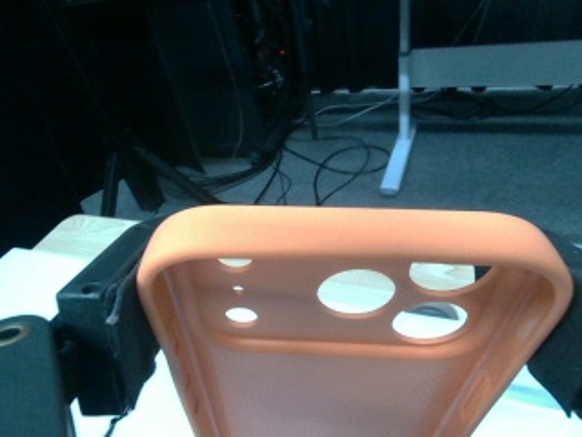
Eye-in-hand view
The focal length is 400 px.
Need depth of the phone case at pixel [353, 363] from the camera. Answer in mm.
91 mm

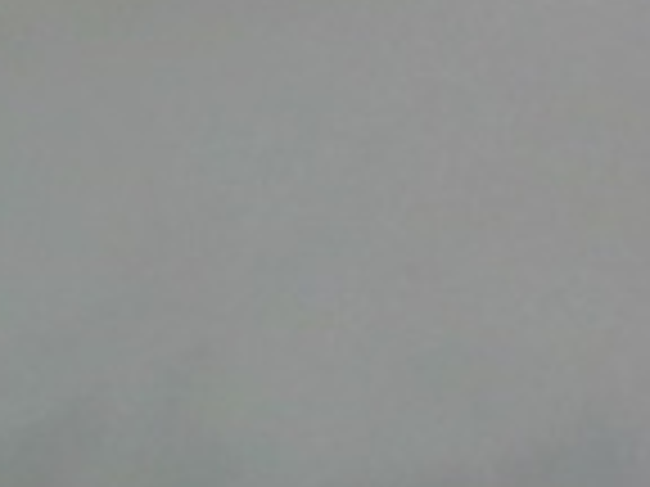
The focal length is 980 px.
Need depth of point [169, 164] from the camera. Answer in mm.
245 mm

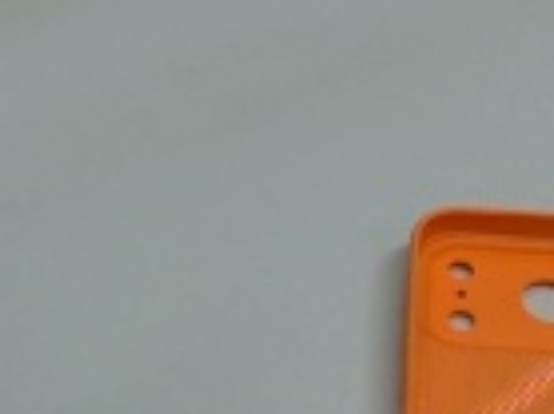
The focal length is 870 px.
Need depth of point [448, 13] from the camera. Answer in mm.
387 mm

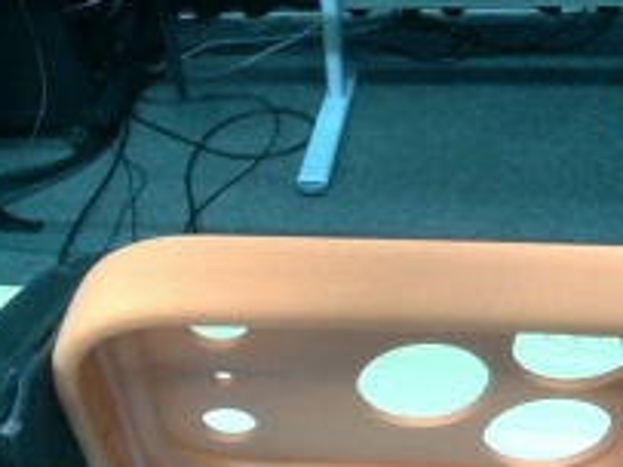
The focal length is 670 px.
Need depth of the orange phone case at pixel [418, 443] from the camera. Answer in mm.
85 mm

